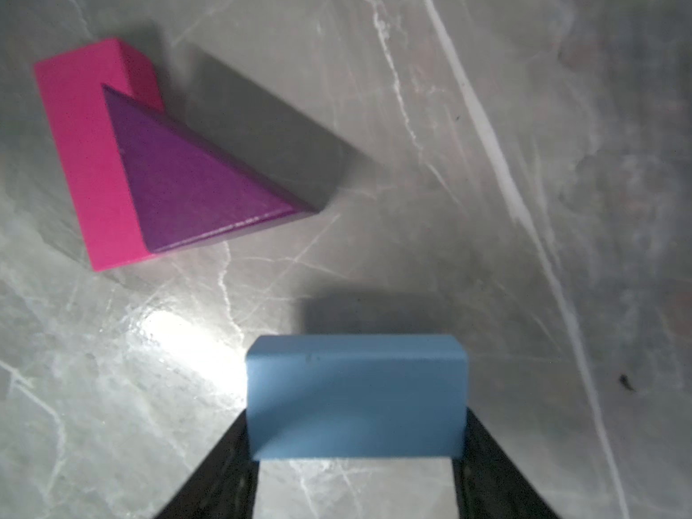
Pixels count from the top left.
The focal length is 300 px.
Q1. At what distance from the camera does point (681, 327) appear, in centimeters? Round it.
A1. 10 centimeters.

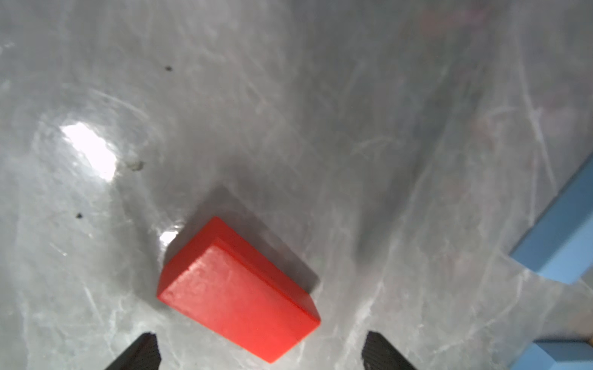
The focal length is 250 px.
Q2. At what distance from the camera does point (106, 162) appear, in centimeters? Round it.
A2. 7 centimeters.

